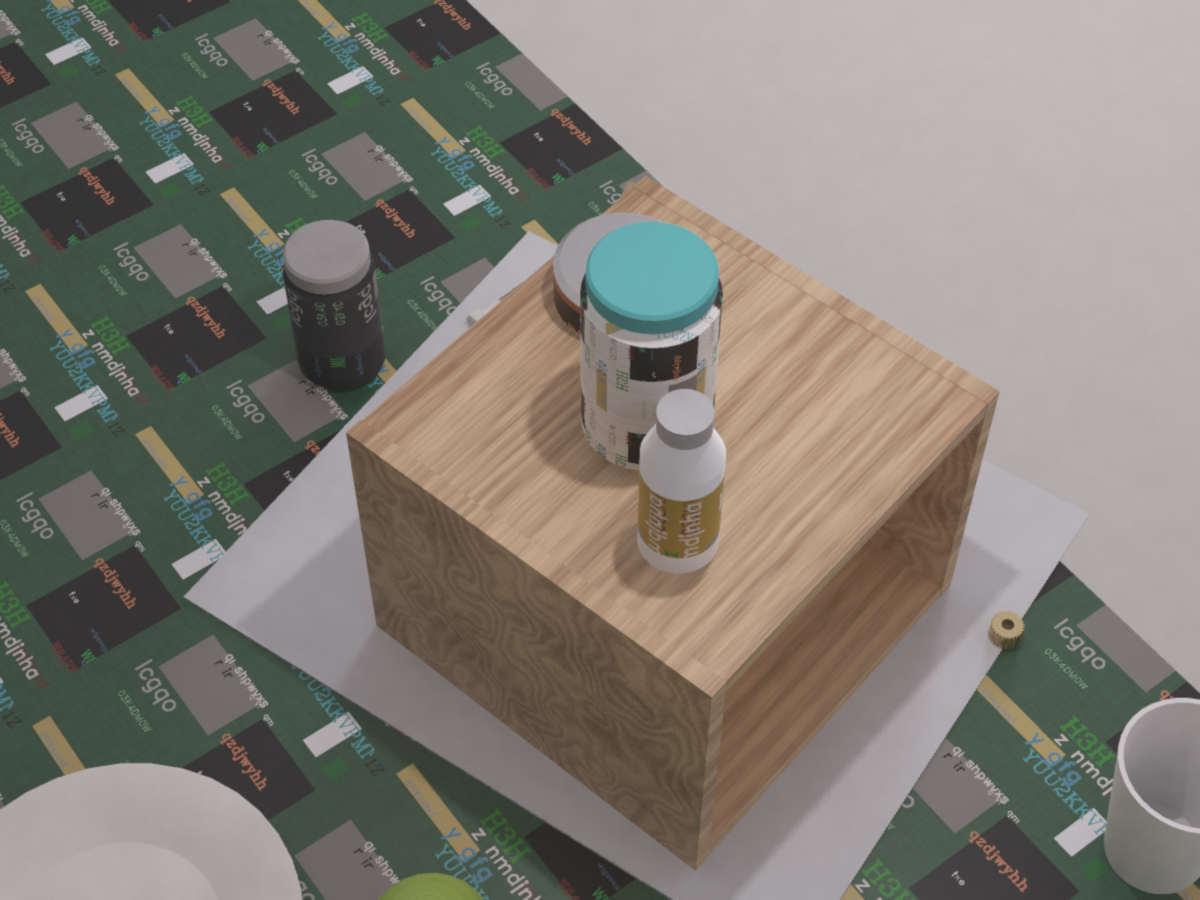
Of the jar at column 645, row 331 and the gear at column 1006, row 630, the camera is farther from the gear.
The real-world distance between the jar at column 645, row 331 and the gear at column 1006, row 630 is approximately 40 centimetres.
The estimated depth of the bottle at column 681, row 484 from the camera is 107 centimetres.
